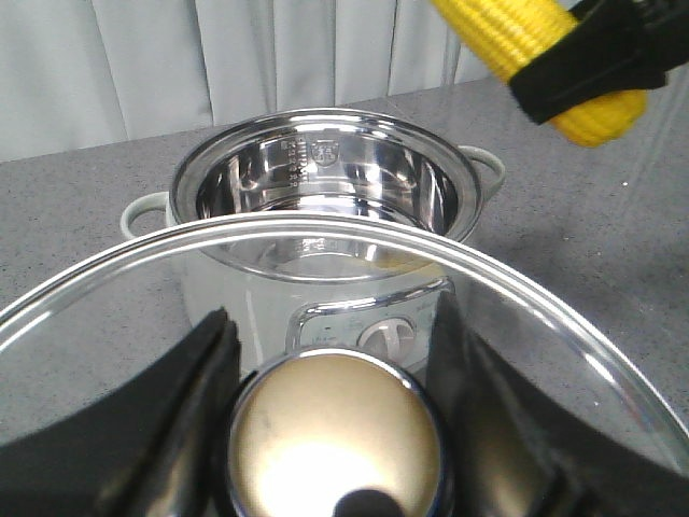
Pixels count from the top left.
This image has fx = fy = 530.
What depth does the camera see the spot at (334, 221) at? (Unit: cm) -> ~20.9 cm
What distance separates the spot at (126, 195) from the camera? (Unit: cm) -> ~61.8 cm
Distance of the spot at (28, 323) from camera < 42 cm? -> yes
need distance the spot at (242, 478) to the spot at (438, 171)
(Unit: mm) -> ~374 mm
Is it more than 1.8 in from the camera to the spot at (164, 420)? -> yes
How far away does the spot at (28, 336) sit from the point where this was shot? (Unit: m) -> ~0.175 m
